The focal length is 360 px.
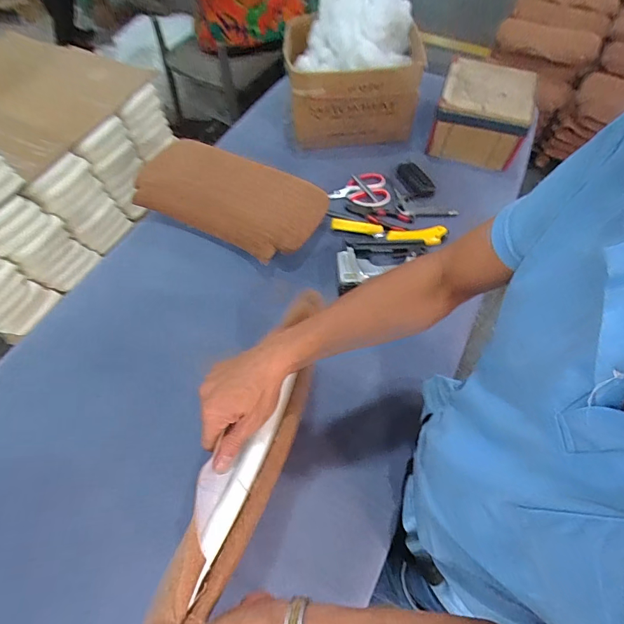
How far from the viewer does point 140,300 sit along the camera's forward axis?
2.371 feet

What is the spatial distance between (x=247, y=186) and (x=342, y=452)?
0.572 meters

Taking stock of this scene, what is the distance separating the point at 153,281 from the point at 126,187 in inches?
42.07

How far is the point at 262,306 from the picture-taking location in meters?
0.739

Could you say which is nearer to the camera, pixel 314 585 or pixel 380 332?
pixel 380 332

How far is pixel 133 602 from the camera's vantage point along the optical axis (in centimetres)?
49.6

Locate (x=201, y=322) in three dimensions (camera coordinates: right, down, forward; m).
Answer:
(-0.221, 0.021, 0.720)

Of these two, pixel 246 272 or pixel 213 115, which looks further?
pixel 213 115

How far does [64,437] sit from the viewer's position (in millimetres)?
647

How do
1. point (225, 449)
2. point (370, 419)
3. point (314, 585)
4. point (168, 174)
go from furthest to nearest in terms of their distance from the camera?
point (168, 174) → point (370, 419) → point (314, 585) → point (225, 449)

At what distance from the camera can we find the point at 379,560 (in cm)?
54.1

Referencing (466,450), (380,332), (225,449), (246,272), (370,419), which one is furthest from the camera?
(246,272)

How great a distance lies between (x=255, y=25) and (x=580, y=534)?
1.959 m

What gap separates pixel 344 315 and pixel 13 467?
64.1cm

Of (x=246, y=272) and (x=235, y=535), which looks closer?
(x=235, y=535)

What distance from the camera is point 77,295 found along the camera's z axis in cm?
74.4

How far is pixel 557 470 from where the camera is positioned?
9.13 inches

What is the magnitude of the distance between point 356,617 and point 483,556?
0.123 metres

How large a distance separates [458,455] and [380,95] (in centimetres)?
73.8

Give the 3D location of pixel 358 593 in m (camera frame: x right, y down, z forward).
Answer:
(0.067, 0.402, 0.514)

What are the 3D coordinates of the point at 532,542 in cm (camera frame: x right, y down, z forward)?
(14.4, 15.1, 23.5)

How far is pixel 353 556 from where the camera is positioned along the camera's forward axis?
541 millimetres

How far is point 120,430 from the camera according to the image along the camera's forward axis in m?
0.650
